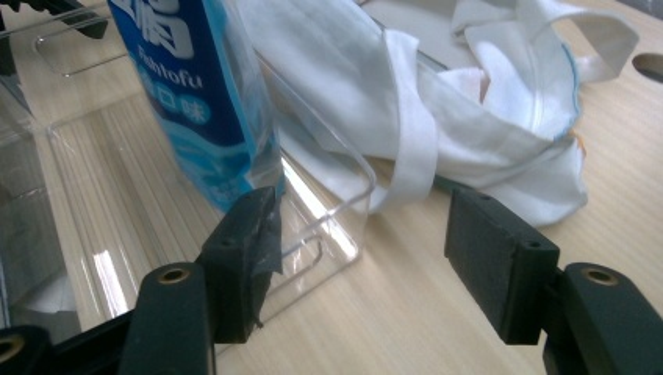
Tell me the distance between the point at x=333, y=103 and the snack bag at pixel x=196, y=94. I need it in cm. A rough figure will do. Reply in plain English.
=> Around 11 cm, point to point.
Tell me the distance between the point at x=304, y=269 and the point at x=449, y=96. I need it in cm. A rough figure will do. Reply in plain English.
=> Around 14 cm, point to point.
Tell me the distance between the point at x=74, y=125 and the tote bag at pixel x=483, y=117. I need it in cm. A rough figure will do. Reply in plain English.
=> Around 33 cm, point to point.
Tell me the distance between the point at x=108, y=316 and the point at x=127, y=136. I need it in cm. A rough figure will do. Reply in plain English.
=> Around 15 cm, point to point.
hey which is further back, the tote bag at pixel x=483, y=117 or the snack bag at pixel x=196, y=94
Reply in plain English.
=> The tote bag is further away.
